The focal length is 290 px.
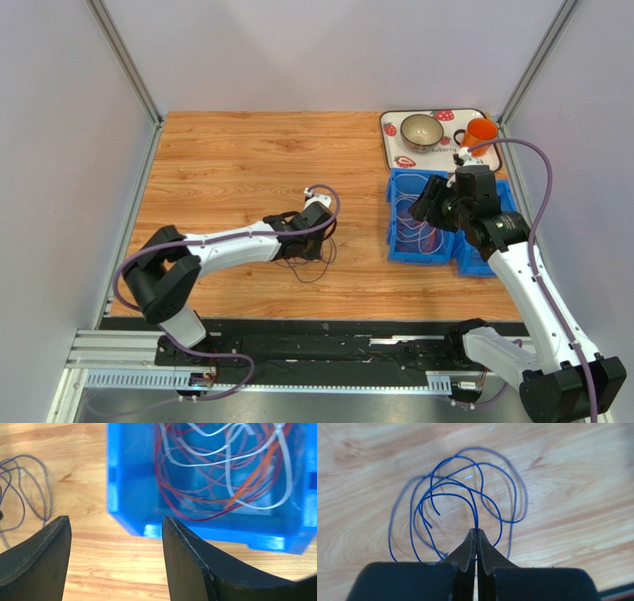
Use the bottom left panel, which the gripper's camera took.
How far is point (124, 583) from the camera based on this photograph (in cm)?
37.9

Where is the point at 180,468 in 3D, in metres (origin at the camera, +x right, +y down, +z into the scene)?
(0.023, -0.049, 0.325)

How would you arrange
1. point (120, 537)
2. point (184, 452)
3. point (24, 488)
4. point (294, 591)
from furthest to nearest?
1. point (24, 488)
2. point (120, 537)
3. point (184, 452)
4. point (294, 591)

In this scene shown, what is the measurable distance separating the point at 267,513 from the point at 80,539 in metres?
0.228

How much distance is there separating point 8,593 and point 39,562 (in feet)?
0.085

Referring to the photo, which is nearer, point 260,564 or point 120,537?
point 260,564

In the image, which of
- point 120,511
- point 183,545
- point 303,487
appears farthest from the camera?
point 120,511

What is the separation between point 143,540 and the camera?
0.360 meters

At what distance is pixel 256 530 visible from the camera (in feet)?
0.895

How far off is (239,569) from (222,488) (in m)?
0.241

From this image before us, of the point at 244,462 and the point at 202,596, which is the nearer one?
the point at 202,596

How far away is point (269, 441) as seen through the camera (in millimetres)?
267

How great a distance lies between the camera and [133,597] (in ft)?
1.241

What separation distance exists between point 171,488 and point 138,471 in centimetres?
6.7

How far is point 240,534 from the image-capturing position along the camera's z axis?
272mm

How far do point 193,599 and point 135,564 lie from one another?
283mm

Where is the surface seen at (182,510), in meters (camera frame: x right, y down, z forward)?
(0.025, -0.002, 0.331)

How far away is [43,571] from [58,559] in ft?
0.074

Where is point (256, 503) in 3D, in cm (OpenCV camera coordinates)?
(9.7, -1.0, 31.0)

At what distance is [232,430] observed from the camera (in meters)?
0.293

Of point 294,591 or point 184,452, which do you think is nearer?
point 294,591

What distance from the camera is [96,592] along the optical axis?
0.394 m

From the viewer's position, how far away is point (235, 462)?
0.307 metres
